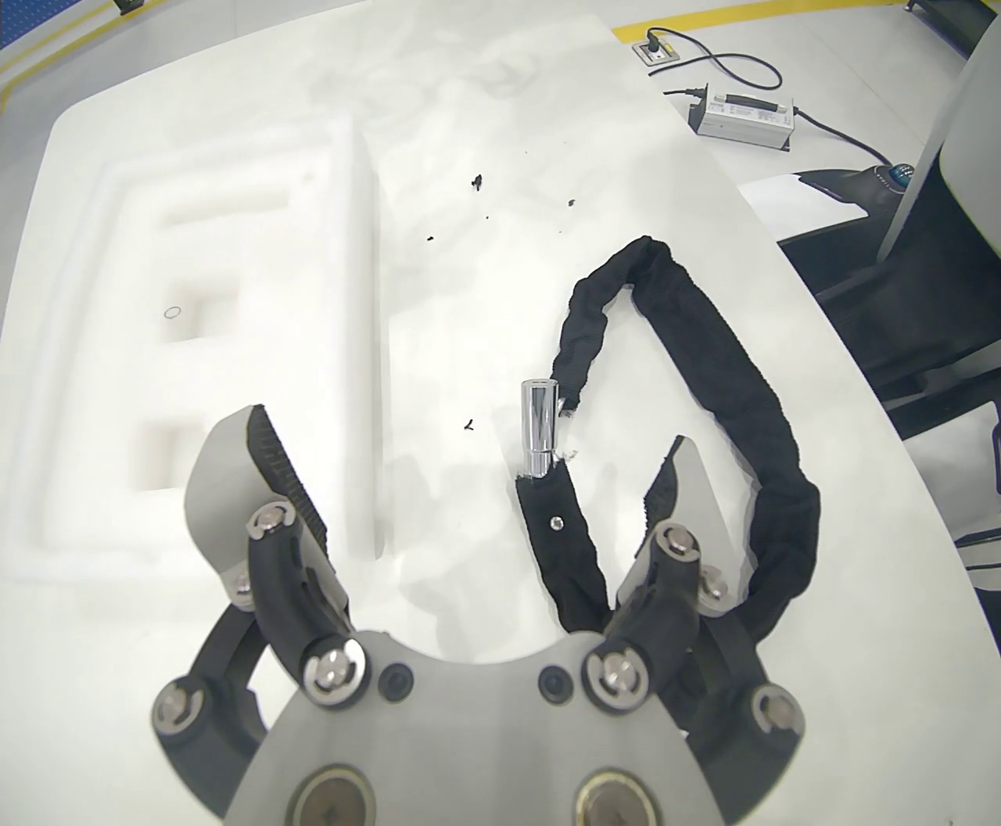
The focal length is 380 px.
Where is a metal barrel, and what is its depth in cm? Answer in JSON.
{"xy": [539, 427], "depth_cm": 18.6}
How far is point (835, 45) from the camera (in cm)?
110.6
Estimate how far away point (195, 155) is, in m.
0.258
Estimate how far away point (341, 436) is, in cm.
18.9
